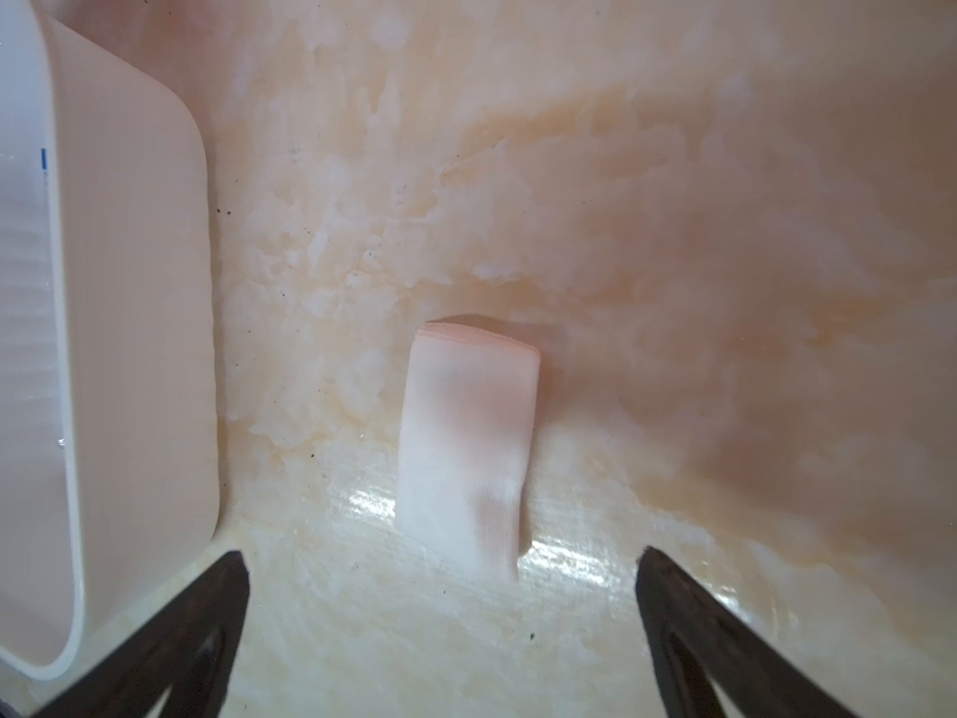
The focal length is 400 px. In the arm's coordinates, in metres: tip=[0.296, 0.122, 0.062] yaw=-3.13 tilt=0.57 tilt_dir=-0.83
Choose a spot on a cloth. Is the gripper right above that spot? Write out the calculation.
Cloth: at (463, 447)
Spot straight below the gripper: (498, 493)
Offset right in the picture ≈ -0.014 m
Offset up in the picture ≈ 0.014 m
Picture right, in the arm's axes = (cos(yaw), sin(yaw)) = (cos(-3.13), sin(-3.13)) = (-1.000, -0.012)
Picture up, in the arm's axes = (-sin(yaw), cos(yaw)) = (0.012, -1.000)
Move = offset right × picture right + offset up × picture up = -0.014 × (-1.000, -0.012) + 0.014 × (0.012, -1.000) = (0.014, -0.014) m
Target = tip + move = (0.296, 0.122) + (0.014, -0.014) = (0.310, 0.108) m
Distance to move = √(0.014² + (-0.014)²) = 0.01980 m
Lined up (within 0.02 m)? 0.01980 < 0.02, so yes
